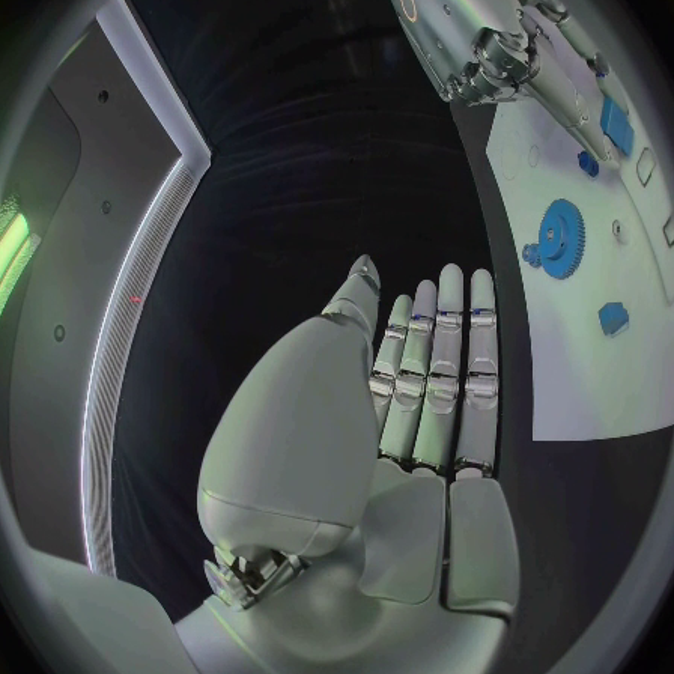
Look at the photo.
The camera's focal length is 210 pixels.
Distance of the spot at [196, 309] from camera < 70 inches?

yes

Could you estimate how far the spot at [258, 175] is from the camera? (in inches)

38 inches

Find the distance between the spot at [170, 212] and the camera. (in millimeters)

1010 millimeters

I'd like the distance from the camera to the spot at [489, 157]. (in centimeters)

25 centimeters

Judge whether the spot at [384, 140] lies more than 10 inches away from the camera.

yes

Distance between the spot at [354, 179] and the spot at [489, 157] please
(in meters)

0.62 meters

